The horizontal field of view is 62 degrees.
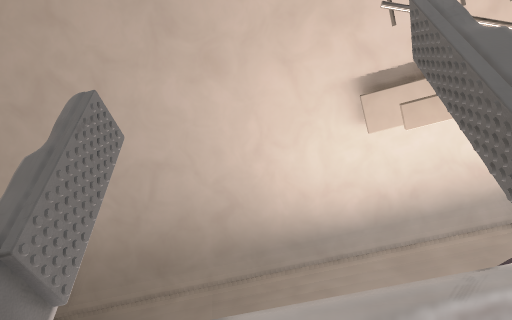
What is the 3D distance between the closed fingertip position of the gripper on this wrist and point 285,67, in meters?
3.740

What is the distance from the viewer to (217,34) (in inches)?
148.34

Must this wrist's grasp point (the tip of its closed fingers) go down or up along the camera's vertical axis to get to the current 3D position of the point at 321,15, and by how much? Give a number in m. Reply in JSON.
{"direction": "up", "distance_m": 1.210}

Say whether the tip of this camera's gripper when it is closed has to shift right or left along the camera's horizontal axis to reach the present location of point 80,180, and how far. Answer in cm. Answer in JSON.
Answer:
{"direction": "left", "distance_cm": 4.9}

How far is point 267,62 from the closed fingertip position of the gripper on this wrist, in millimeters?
3745

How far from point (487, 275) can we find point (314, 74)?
3.846 m

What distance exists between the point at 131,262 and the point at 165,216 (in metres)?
0.664

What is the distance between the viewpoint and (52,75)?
157.67 inches

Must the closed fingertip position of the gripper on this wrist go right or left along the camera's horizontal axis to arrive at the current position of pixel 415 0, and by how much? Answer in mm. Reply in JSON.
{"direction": "right", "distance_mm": 48}

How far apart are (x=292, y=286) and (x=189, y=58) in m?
2.310

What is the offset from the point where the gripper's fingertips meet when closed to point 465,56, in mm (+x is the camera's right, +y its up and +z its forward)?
(49, -5, -47)

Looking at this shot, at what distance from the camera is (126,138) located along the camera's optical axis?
410.1 cm

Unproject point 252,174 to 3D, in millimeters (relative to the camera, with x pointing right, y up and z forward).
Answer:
(-34, -139, 4079)

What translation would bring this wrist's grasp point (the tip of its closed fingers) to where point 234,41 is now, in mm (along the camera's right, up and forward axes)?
(-189, 1021, 3627)

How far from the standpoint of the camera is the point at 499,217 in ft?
13.013

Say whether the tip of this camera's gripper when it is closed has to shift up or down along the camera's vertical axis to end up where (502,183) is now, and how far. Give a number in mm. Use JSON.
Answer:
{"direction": "down", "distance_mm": 34}

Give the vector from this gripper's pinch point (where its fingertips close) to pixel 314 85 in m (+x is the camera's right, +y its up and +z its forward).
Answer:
(0.525, 0.638, 3.663)

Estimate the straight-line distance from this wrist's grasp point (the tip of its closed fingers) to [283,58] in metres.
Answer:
3.737

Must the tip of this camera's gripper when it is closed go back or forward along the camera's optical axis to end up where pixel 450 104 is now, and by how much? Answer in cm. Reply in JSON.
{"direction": "back", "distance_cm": 3.0}

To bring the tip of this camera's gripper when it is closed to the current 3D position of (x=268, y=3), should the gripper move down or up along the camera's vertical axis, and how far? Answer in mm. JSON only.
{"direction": "up", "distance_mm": 1318}
